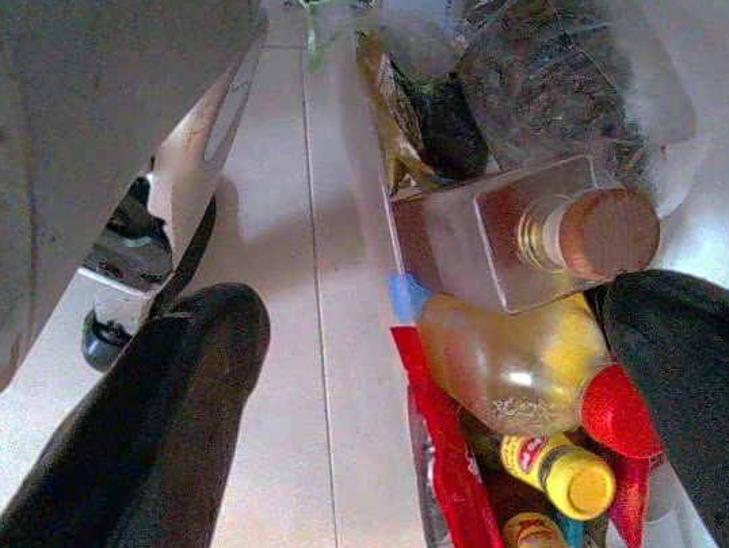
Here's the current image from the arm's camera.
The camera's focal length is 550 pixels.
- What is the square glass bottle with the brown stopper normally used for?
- Holding liquids
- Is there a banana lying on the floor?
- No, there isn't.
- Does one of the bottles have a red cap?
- Yes, it does.
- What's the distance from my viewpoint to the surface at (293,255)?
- 62.8 centimetres
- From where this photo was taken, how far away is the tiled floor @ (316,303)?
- 63.0 centimetres
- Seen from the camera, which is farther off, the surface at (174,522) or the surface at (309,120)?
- the surface at (309,120)
